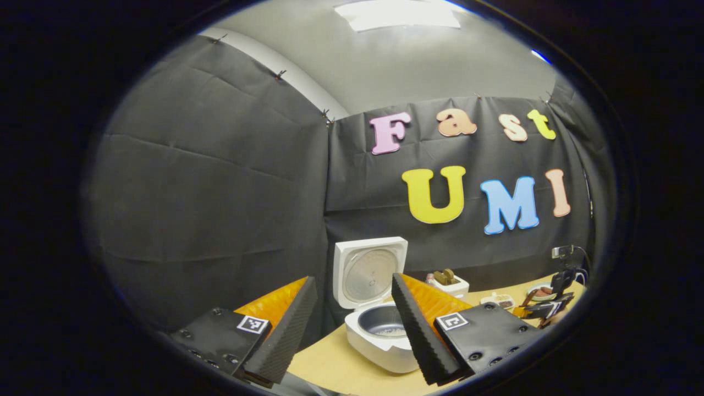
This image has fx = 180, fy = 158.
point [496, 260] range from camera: 63.3 cm
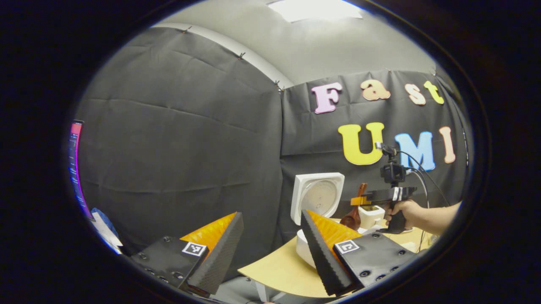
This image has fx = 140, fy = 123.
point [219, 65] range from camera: 69.4 cm
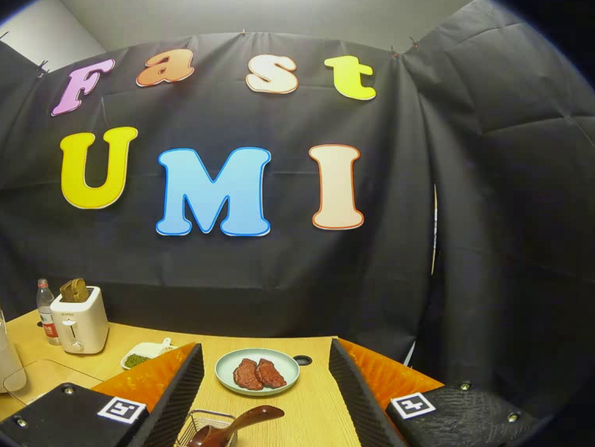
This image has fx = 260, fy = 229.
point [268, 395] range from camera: 40.7 cm
